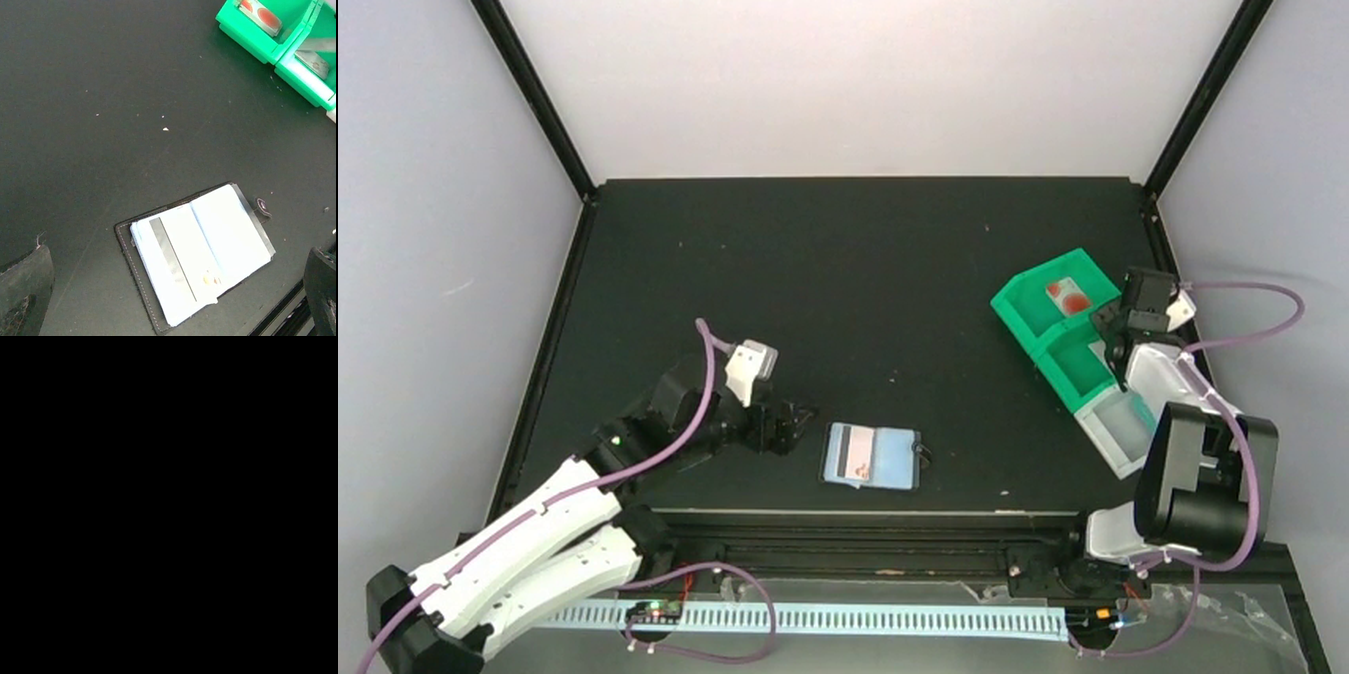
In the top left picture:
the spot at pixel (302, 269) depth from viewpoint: 319 mm
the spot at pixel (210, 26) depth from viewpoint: 451 mm
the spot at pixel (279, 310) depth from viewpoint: 287 mm
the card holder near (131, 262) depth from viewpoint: 248 mm
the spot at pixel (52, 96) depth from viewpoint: 290 mm
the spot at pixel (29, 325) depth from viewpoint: 82 mm
